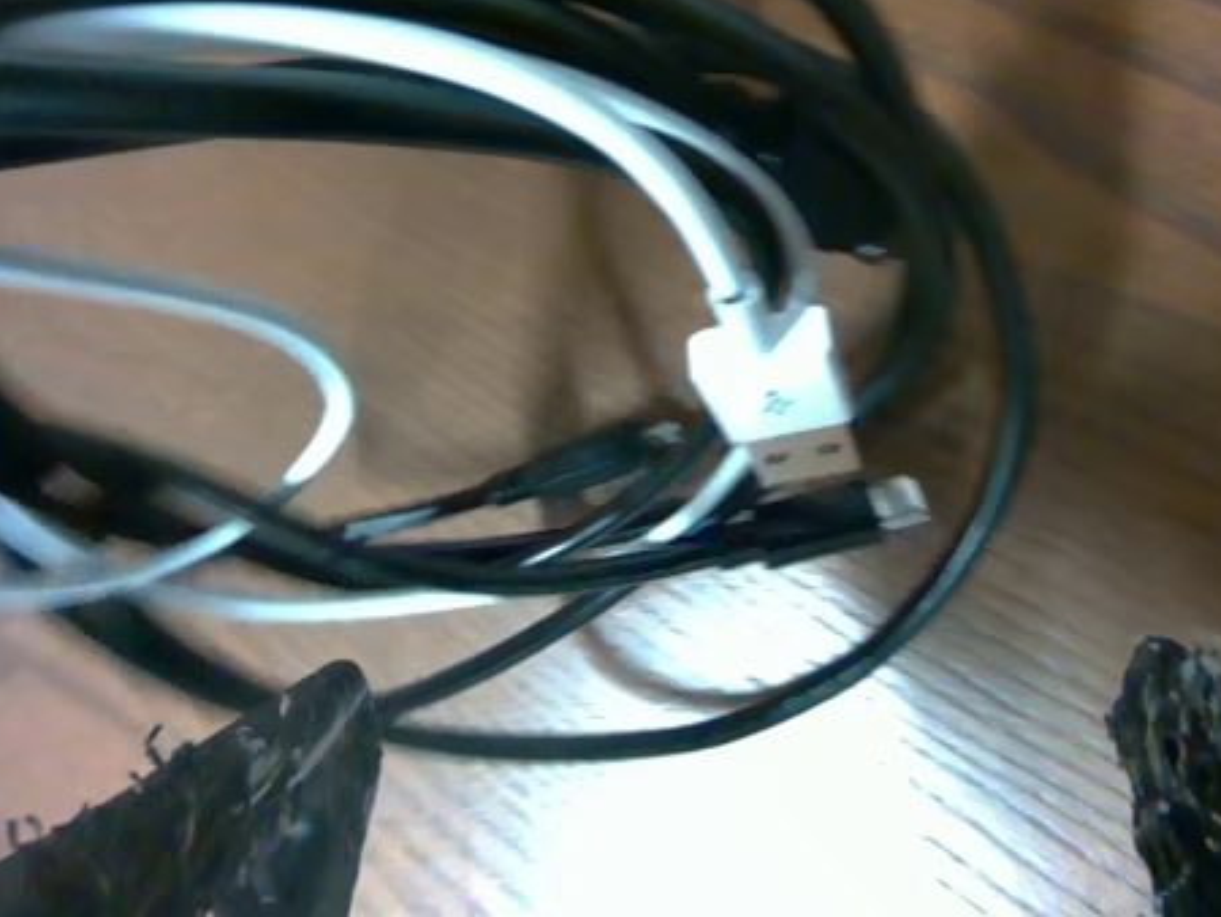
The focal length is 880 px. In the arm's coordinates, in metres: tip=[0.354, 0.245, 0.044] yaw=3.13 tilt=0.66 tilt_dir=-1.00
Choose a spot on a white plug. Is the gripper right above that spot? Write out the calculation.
White plug: at (774, 392)
Going straight down, the gripper lands at: (852, 673)
Gap right in the picture ~ 0.003 m
Gap up in the picture ~ 0.039 m
Picture right, in the arm's axes = (cos(yaw), sin(yaw)) = (cos(3.13), sin(3.13)) = (-1.000, 0.012)
Picture up, in the arm's axes = (-sin(yaw), cos(yaw)) = (-0.012, -1.000)
Move = gap right * picture right + gap up * picture up = 0.003 * (-1.000, 0.012) + 0.039 * (-0.012, -1.000) = (-0.003, -0.039) m
Goal = tip + move = (0.354, 0.245) + (-0.003, -0.039) = (0.351, 0.206) m
Distance to move = sqrt((-0.003)**2 + (-0.039)**2) = 0.039 m
Lined up (within 0.02 m)? 0.039 >= 0.02, so no
